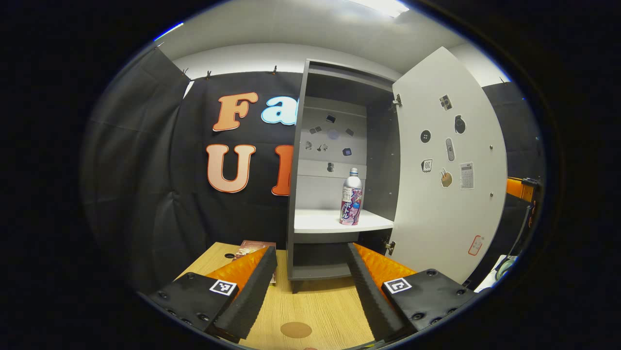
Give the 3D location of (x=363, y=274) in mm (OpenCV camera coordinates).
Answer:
(39, 81, 88)

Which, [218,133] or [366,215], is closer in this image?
[366,215]

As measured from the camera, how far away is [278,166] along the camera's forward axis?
828 mm

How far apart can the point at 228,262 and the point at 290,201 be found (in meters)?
0.569

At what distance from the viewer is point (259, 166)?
0.819 metres

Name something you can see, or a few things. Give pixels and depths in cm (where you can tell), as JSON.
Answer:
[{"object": "cabinet shelf", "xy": [320, 221], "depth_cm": 48.3}, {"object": "bottle", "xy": [351, 197], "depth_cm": 46.5}, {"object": "coaster", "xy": [296, 329]}, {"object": "cabinet door", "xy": [449, 165]}]

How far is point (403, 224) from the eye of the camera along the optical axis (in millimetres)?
404

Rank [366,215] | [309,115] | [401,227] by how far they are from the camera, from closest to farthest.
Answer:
[401,227], [366,215], [309,115]

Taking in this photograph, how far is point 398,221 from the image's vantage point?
431mm

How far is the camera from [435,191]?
0.988ft

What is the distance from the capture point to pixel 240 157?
80.8 centimetres

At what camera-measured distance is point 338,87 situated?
543 millimetres

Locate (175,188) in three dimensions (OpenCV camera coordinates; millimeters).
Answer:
(-825, 79, 693)

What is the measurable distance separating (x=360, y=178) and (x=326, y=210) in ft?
0.779

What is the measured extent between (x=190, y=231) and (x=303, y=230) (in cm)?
87.1

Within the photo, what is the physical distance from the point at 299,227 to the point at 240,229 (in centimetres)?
58.2

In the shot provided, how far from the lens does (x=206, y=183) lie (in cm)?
78.9

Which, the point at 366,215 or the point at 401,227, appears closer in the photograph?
the point at 401,227
